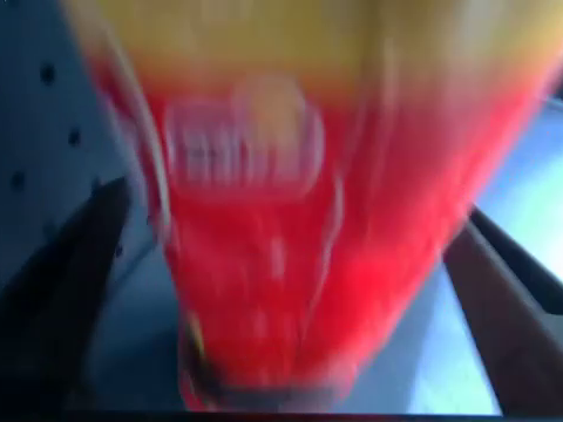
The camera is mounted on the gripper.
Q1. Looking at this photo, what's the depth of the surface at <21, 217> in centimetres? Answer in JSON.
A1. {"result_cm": 12.1}

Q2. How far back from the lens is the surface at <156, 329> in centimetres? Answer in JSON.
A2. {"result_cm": 18.0}

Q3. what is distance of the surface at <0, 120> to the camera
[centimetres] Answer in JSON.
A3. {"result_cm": 10.4}

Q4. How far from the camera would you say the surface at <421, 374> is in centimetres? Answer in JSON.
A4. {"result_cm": 19.0}

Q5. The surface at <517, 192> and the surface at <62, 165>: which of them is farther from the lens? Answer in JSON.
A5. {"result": "surface at <517, 192>"}

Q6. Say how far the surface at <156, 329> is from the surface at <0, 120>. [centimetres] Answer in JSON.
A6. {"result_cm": 11.5}

